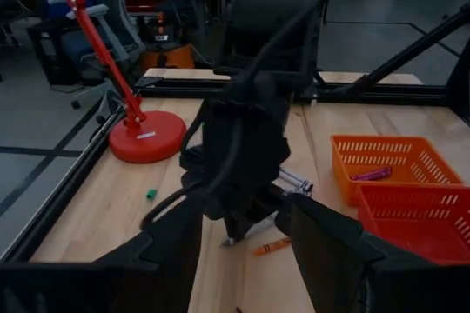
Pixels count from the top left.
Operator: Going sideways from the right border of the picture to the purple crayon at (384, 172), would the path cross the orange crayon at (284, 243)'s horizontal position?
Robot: No
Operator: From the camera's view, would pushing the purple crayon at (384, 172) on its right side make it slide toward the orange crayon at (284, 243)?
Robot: Yes
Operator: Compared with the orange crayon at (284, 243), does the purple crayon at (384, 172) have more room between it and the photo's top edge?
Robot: No
